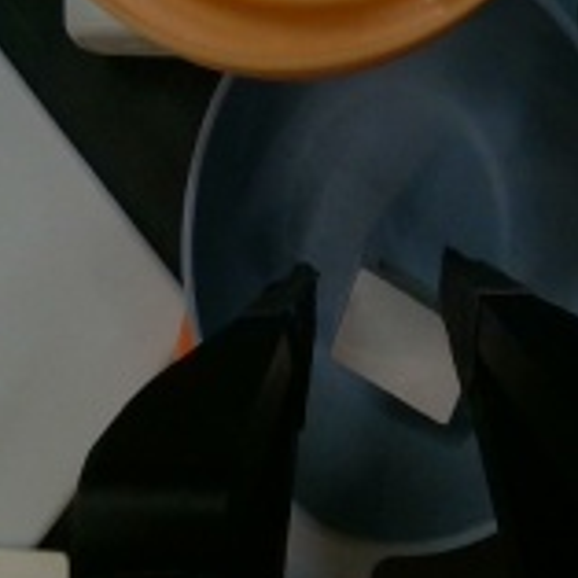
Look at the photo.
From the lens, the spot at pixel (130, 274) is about 21.0 cm away.
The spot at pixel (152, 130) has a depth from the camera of 20.6 cm.
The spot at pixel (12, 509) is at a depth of 22.4 cm.
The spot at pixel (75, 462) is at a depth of 21.9 cm.
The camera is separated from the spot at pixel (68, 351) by 21.6 cm.
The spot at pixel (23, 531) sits 22.3 cm from the camera.
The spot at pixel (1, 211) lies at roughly 21.5 cm from the camera.
